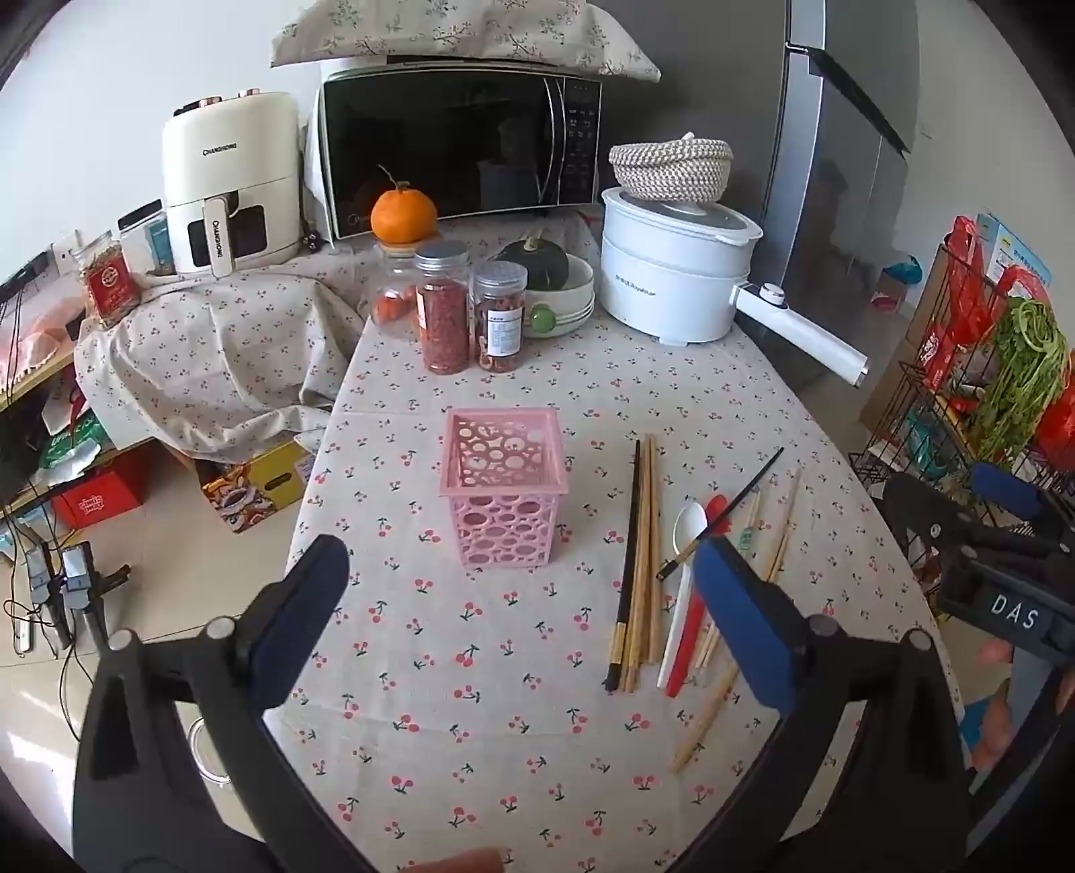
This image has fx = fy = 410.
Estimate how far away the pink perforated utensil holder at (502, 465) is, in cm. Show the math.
Real size ≈ 11.9 cm
Edge pixels: (503, 409), (503, 566)
Apparent size = 566 - 409 = 157 px
Distance from the camera = focal length * real size / apparent size = 410 * 11.9 / 157 = 31.1 cm
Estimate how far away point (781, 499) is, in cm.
35.4
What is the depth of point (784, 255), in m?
0.544
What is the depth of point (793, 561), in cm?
30.1
